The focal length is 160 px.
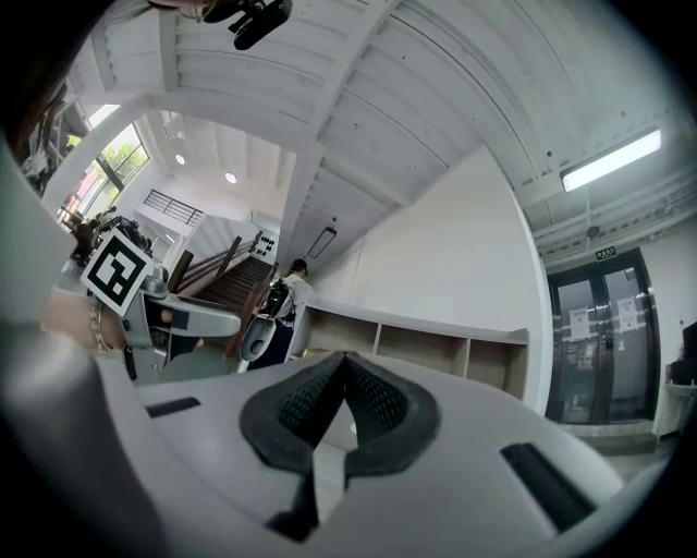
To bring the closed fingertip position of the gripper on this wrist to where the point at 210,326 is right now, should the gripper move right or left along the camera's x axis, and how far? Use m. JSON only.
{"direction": "left", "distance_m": 0.144}

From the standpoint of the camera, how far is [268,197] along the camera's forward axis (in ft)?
11.481

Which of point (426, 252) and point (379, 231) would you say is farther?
point (379, 231)

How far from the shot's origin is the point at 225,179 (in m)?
3.079

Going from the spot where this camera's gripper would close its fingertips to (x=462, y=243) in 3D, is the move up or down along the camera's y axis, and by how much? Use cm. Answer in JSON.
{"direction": "up", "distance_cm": 26.3}

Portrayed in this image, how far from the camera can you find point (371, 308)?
1644 millimetres

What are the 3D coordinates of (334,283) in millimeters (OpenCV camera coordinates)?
(-267, 168, 3069)

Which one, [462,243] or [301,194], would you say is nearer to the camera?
[462,243]

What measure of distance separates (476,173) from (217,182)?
16.929 ft

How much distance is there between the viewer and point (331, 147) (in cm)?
137.7

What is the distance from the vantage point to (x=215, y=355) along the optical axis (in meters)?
2.021

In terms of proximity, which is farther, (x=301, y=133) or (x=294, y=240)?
(x=294, y=240)

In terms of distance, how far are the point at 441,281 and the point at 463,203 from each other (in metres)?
0.648

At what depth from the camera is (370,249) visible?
7.421 ft

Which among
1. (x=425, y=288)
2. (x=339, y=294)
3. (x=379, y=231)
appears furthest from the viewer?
(x=339, y=294)

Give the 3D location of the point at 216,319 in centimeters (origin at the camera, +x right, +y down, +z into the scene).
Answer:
(-14.6, 4.9, 14.9)

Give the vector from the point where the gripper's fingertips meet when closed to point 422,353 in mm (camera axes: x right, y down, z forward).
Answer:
(297, 260, 479)

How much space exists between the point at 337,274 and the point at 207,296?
3056 mm

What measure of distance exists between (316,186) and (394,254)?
55.76 inches

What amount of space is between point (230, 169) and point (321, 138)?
2852 millimetres

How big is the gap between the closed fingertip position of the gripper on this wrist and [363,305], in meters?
1.755

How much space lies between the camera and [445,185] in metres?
1.297

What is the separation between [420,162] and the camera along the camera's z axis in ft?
4.590

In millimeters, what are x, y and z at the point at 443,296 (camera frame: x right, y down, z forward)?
(602, 140, 956)

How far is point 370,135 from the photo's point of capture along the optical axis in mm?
1290

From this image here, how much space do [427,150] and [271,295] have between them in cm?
214.8

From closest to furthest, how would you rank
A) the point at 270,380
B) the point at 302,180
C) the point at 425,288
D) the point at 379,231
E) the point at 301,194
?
the point at 270,380
the point at 425,288
the point at 302,180
the point at 301,194
the point at 379,231
